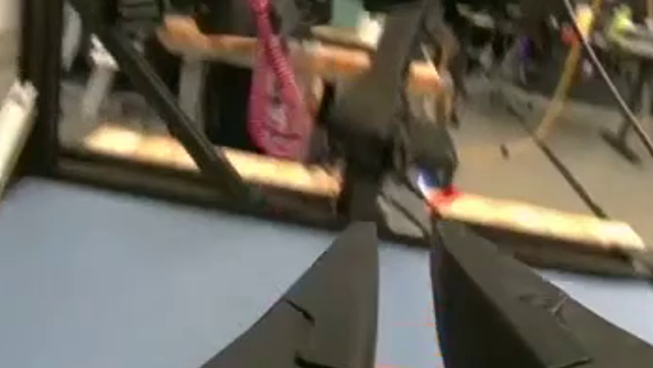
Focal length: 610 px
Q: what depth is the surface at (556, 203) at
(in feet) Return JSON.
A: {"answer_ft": 9.9}
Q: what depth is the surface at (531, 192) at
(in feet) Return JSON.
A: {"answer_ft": 10.2}
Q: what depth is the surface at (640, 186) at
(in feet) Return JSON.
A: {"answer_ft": 11.4}
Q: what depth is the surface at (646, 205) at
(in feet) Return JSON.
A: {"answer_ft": 10.5}
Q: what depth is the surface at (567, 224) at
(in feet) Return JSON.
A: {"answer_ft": 2.6}
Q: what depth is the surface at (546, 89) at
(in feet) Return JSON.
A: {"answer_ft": 14.2}
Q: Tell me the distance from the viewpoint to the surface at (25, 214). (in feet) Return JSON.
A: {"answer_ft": 2.0}
